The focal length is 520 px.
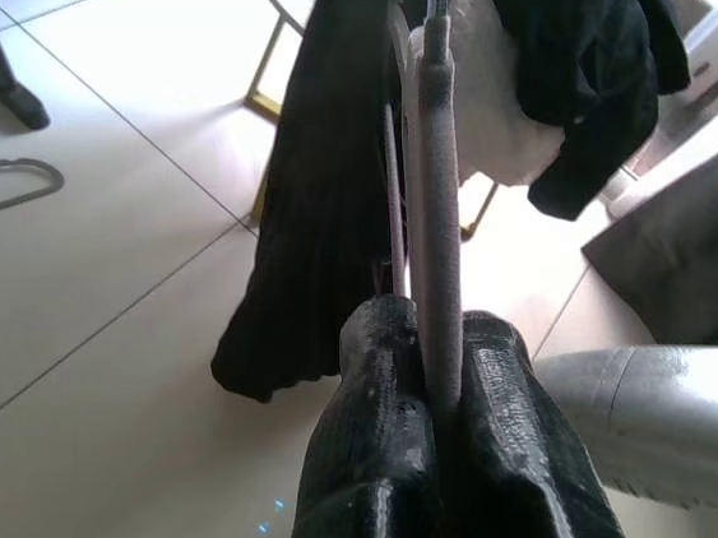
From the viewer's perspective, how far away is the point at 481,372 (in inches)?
2.67

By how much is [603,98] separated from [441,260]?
598 mm

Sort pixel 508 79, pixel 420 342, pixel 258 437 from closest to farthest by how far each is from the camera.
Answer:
pixel 420 342 < pixel 508 79 < pixel 258 437

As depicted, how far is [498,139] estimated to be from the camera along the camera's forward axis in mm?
558

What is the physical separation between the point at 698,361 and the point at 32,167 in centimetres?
91.8

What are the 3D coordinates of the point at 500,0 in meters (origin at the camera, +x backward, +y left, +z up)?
(-0.528, -0.146, 0.277)

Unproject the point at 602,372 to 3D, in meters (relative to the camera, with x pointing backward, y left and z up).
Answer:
(-0.368, -0.178, -0.076)

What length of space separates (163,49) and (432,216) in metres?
1.084

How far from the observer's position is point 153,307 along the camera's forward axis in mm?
809

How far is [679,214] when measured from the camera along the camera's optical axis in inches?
37.88

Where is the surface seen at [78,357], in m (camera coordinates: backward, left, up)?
(-0.744, 0.397, -0.126)

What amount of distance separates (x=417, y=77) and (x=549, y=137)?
56.9 centimetres

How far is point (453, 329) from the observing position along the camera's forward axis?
68 mm

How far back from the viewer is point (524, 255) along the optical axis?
1.078 m

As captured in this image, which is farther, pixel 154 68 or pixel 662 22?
pixel 154 68

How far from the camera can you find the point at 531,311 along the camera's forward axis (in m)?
1.027

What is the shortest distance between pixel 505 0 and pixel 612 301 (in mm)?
787

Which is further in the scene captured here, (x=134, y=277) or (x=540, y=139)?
(x=134, y=277)

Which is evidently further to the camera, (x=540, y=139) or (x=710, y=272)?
(x=710, y=272)

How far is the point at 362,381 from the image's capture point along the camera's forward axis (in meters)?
0.067

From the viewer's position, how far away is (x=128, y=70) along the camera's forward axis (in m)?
0.950

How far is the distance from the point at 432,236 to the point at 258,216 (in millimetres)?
870

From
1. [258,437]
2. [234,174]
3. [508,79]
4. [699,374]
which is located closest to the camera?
[699,374]
